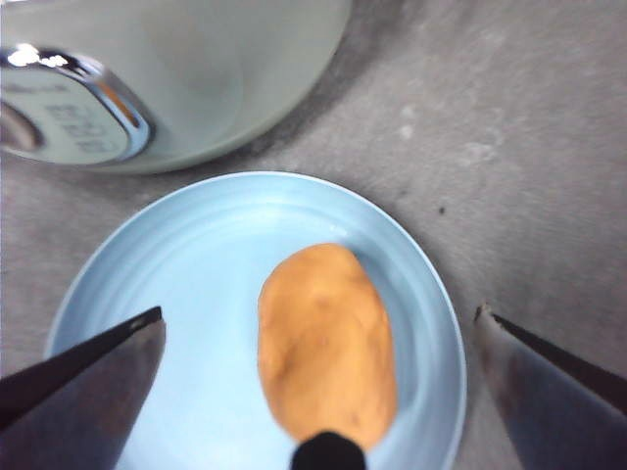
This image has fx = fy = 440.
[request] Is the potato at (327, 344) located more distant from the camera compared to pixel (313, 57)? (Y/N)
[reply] N.
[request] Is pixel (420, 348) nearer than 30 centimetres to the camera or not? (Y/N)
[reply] Y.
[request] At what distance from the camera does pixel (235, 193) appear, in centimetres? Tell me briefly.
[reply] From the lens, pixel (235, 193) is about 24.5 centimetres away.
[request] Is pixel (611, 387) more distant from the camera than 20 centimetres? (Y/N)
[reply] N.
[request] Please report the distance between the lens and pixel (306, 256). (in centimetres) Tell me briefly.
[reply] Along the camera's viewing axis, pixel (306, 256) is 19.7 centimetres out.
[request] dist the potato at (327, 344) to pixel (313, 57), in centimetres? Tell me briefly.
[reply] The direct distance between the potato at (327, 344) and pixel (313, 57) works out to 15.1 centimetres.
